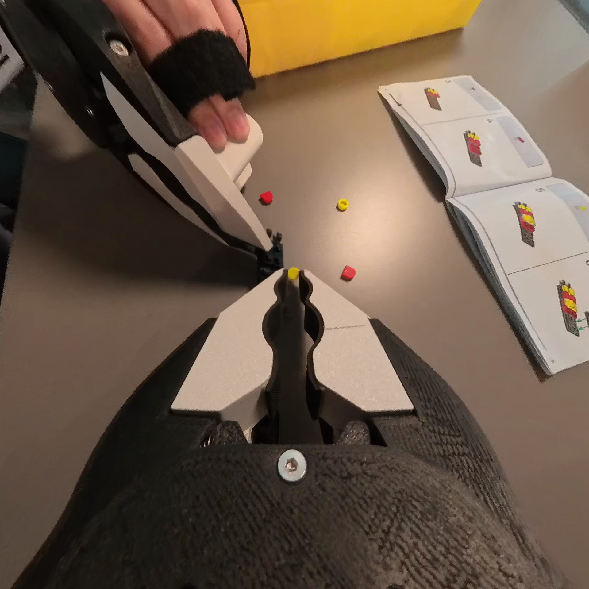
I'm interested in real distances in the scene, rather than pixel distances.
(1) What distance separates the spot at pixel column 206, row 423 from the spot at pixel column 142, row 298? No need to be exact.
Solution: 12 cm
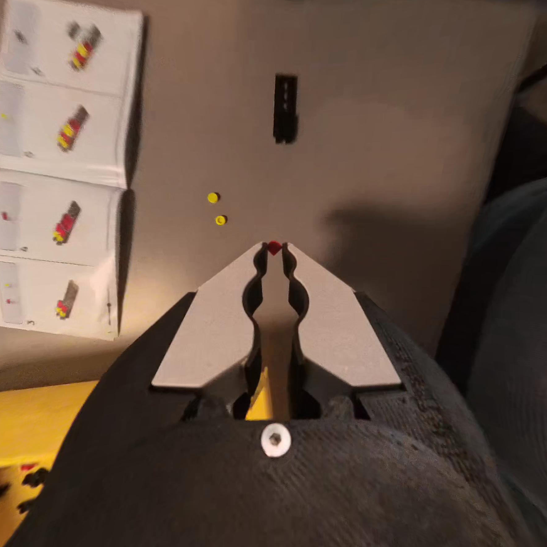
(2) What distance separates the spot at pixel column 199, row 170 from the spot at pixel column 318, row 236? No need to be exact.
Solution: 11 cm
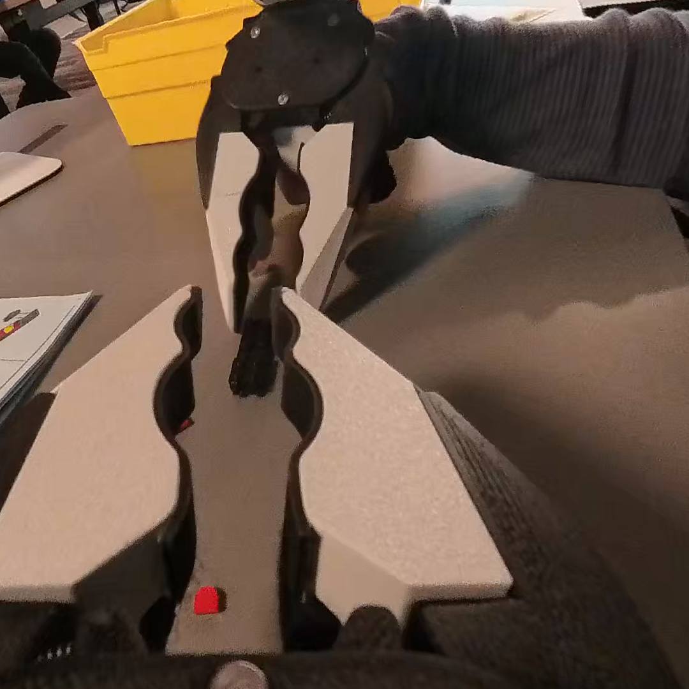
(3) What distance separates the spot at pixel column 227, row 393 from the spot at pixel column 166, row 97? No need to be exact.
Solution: 35 cm
